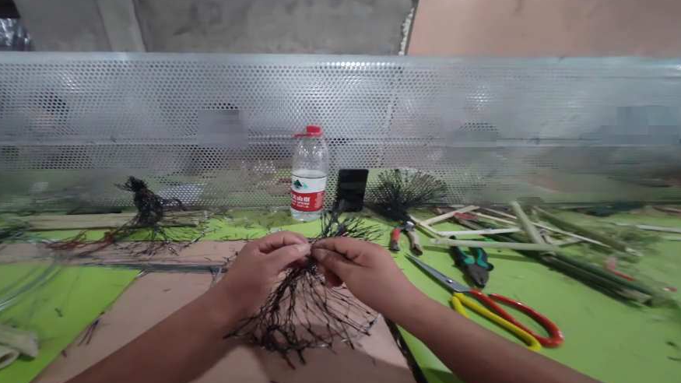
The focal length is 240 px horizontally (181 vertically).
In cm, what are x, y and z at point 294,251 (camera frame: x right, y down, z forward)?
(-5.1, 8.7, 26.0)

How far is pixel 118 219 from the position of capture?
0.557 m

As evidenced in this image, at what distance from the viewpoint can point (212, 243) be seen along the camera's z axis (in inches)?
20.32

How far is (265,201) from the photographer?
79.0 cm

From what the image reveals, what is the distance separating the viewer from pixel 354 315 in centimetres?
35.5

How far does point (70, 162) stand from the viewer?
1.071 meters

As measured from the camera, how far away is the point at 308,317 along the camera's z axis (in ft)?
1.117

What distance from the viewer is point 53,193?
69.5 centimetres

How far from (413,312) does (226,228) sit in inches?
19.59

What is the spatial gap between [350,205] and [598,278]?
59.6 centimetres

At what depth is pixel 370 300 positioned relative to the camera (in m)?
0.250

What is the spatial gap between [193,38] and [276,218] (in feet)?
7.464

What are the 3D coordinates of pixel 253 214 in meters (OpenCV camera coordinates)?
(-0.258, 0.089, 0.690)

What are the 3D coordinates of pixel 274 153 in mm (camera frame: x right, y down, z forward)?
(-291, -221, 1054)

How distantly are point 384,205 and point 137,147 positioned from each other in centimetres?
121.0

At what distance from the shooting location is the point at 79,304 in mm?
297

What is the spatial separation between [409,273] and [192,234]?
1.607 feet

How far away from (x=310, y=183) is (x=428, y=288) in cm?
37.2
